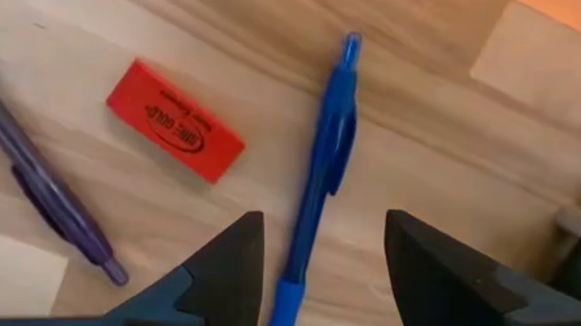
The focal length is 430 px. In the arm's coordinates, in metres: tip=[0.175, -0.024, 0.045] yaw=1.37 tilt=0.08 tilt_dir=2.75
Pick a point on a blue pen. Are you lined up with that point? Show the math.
Blue pen: at (338, 114)
Spot straight below the gripper: (315, 164)
Gap right in the image ≈ 0.007 m
Gap up in the image ≈ 0.019 m
Image right, in the arm's axes = (cos(yaw), sin(yaw)) = (cos(1.37), sin(1.37)) = (0.199, 0.980)
Image up, in the arm's axes = (-sin(yaw), cos(yaw)) = (-0.980, 0.199)
Move = gap right * image right + gap up * image up = 0.007 * (0.199, 0.980) + 0.019 * (-0.980, 0.199) = (-0.017, 0.011) m
Goal = tip + move = (0.175, -0.024) + (-0.017, 0.011) = (0.158, -0.013) m
Distance to move = sqrt((-0.017)^2 + 0.011^2) = 0.02025 m
Lined up (within 0.02 m)? 0.02025 >= 0.02, so no
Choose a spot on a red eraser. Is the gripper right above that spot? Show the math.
Red eraser: at (145, 101)
Spot straight below the gripper: (315, 164)
Gap right in the image ≈ -0.061 m
Gap up in the image ≈ 0.024 m
Image right, in the arm's axes = (cos(yaw), sin(yaw)) = (cos(1.37), sin(1.37)) = (0.199, 0.980)
Image up, in the arm's axes = (-sin(yaw), cos(yaw)) = (-0.980, 0.199)
Move = gap right * image right + gap up * image up = -0.061 * (0.199, 0.980) + 0.024 * (-0.980, 0.199) = (-0.036, -0.055) m
Goal = tip + move = (0.175, -0.024) + (-0.036, -0.055) = (0.139, -0.079) m
Distance to move = sqrt((-0.036)^2 + (-0.055)^2) = 0.066 m
Lined up (within 0.02 m)? 0.066 >= 0.02, so no
